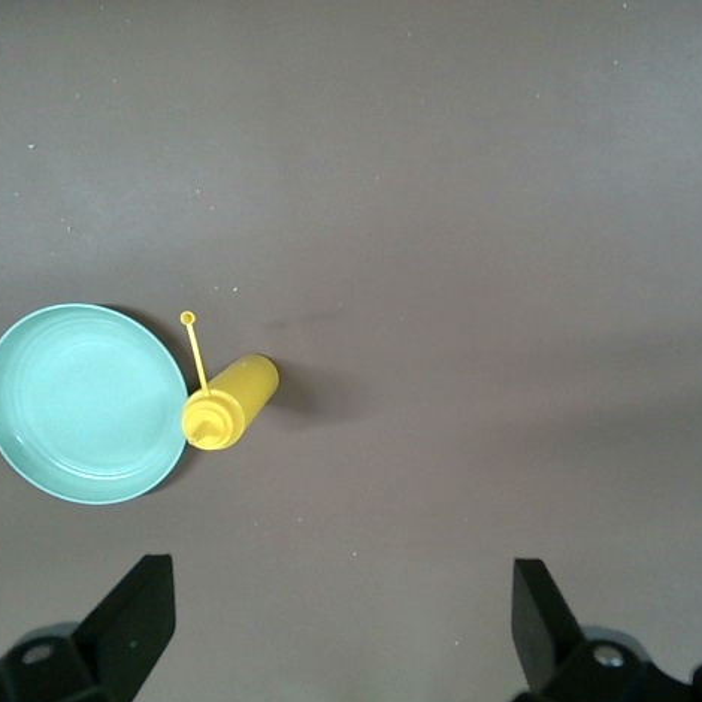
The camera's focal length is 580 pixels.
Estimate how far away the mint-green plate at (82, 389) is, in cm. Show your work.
Actual size ≈ 19.6 cm
Opposite edges: (84, 305), (84, 502)
Apparent size = 502 - 305 = 197 px
Depth = focal length · actual size / apparent size = 580 · 19.6 / 197 = 57.7 cm
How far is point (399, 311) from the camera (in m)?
0.551
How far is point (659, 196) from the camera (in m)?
0.528
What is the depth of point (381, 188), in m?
0.529
